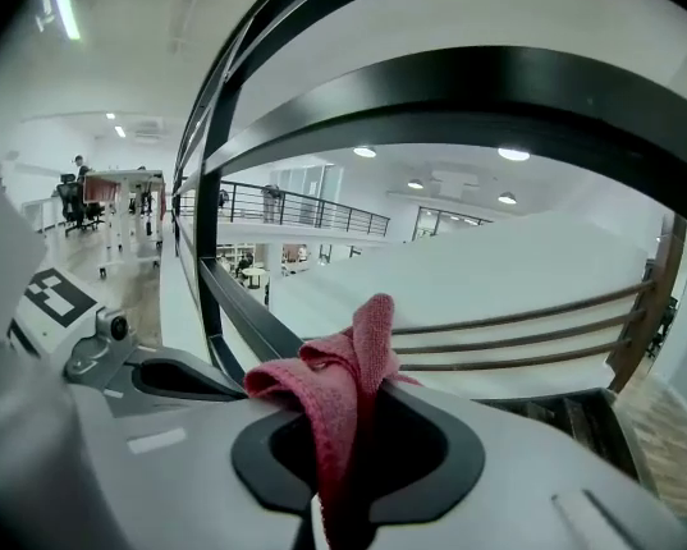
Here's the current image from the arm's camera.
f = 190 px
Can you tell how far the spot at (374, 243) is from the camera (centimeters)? About 712.8 centimeters
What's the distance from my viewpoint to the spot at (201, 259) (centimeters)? About 30.6 centimeters
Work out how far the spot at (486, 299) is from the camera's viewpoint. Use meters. About 1.047 meters
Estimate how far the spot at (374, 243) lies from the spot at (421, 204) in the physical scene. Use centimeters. About 224.9 centimeters
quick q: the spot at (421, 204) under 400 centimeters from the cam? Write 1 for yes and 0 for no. 0
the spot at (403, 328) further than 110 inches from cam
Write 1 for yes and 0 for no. 0
